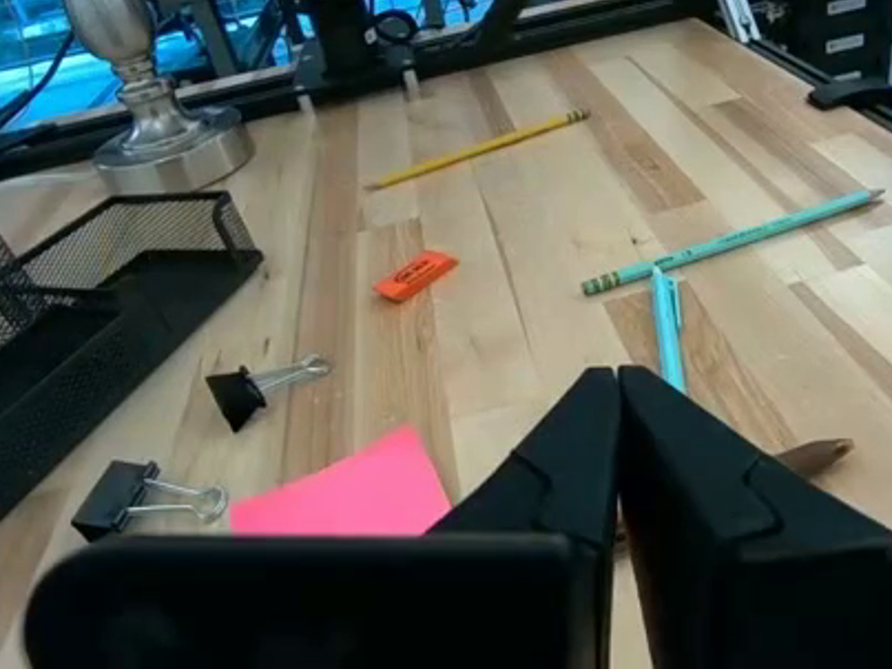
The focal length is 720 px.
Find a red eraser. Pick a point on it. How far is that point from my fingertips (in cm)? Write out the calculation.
Where the fingertips would meet: at (620, 402), depth: about 11.0 cm
Red eraser: at (432, 262), depth: about 42.9 cm
Forward = object depth - fingertip depth = 42.9 - 11.0 = 31.9 cm
Right of the fingertips: about -8.2 cm
Down from the fingertips: about -2.8 cm
Distance = sqrt(forward^2 + right^2 + down^2) = sqrt(31.9^2 + (-8.2)^2 + (-2.8)^2) = 33.1 cm
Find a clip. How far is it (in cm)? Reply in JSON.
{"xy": [109, 510], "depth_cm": 29.5}
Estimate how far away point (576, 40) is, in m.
0.762
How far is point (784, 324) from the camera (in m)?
0.342
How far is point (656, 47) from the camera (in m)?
0.710
